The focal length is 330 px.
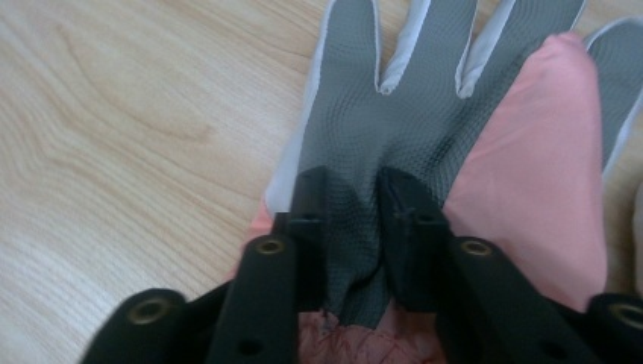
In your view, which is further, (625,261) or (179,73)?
(179,73)

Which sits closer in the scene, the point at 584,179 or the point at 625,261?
the point at 584,179

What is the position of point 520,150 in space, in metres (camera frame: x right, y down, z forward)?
(0.061, -0.009, 0.100)

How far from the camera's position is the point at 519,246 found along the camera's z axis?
3.66 inches

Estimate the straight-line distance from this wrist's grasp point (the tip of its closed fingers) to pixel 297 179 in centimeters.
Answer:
2.5

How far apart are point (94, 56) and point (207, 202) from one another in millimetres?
92

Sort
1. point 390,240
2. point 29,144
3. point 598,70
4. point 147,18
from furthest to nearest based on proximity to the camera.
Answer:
1. point 147,18
2. point 29,144
3. point 598,70
4. point 390,240

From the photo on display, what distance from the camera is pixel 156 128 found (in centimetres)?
13.9

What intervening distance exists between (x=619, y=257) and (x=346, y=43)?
0.417ft

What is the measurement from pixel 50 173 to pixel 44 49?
0.07m

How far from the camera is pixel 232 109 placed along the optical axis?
14.2 cm

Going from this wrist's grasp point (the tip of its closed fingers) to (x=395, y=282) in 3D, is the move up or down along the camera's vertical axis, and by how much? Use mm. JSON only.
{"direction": "down", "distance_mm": 19}

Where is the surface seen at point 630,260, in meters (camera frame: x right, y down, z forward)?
(0.113, 0.029, 0.120)

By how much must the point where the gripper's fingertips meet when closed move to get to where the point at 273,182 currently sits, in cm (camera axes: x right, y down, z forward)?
(-2.6, -0.6, 1.0)

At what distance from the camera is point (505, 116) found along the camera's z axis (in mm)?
108

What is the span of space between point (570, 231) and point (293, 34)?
133 millimetres

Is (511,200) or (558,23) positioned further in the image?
(558,23)

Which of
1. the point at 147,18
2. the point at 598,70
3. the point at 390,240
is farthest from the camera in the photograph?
the point at 147,18

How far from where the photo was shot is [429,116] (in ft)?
0.37

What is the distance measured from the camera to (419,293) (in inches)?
3.04

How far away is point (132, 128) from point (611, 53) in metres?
0.19

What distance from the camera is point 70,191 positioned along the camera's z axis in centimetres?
13.0

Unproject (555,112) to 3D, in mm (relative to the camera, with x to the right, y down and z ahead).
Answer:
(72, -21, 100)

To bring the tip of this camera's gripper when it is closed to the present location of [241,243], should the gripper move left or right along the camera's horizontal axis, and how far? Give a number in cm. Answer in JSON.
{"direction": "left", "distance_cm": 3.8}

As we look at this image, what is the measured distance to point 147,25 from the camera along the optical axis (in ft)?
0.51

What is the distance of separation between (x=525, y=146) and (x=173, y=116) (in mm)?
133

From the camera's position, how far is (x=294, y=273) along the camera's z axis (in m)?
0.06
